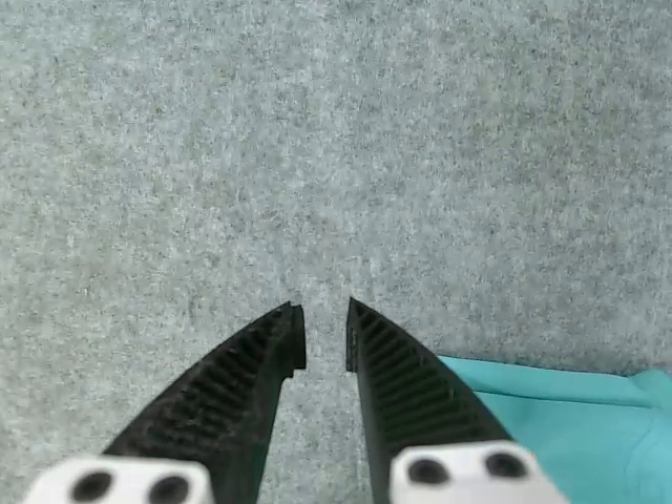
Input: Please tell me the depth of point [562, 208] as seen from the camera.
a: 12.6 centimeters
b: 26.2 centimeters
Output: b
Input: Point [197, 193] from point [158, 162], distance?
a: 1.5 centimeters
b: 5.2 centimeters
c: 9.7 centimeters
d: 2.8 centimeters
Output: d
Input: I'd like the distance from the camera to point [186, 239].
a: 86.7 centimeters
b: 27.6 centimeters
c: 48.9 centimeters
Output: b
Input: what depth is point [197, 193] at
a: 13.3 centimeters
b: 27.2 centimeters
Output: b
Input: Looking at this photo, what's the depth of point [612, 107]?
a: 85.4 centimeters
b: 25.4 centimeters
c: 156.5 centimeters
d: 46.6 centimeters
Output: b
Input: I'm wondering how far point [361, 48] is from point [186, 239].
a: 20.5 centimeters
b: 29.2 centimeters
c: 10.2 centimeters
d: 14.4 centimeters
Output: d
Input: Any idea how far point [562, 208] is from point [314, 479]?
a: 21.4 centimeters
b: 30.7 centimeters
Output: a
